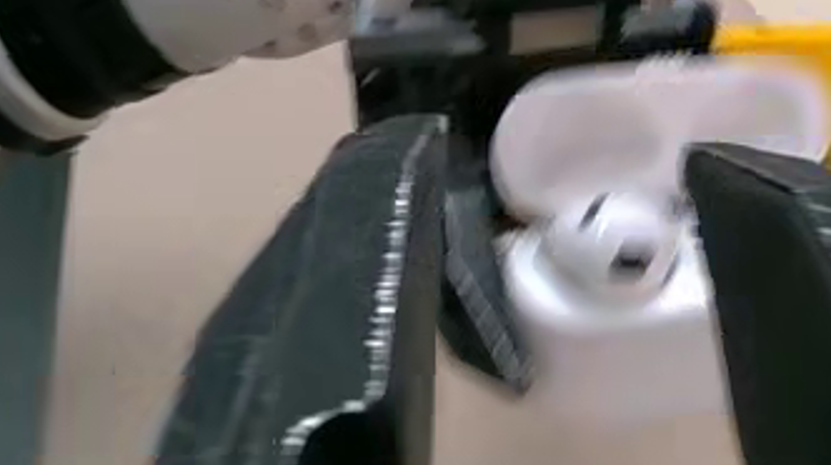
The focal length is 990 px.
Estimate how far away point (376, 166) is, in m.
0.08
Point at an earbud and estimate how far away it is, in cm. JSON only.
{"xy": [611, 243], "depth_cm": 14.8}
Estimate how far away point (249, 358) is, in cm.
6.1
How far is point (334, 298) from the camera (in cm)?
6.4
